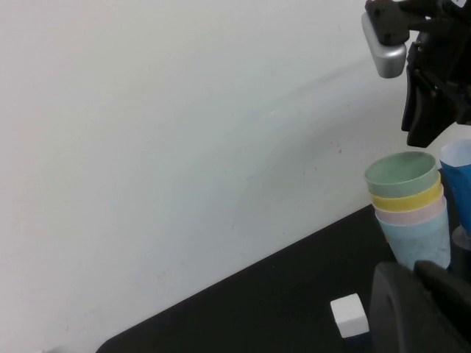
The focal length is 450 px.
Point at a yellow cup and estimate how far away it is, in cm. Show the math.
Pixel: (419, 200)
Endpoints: (376, 207), (440, 187)
Size in the image = √((440 - 376)² + (207 - 187)²) = 67 px
Physical size ≈ 7.0 cm
Distance from the camera = focal length × physical size / size in the image = 450 × 7.0 / 67 = 47.0 cm
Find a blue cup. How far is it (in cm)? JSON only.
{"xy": [424, 240], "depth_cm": 49.7}
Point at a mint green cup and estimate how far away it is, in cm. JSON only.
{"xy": [402, 174], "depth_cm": 51.9}
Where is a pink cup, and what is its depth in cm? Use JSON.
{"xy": [417, 216], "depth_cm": 48.5}
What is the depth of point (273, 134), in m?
0.62
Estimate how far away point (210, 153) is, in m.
0.60
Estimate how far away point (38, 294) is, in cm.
60.6
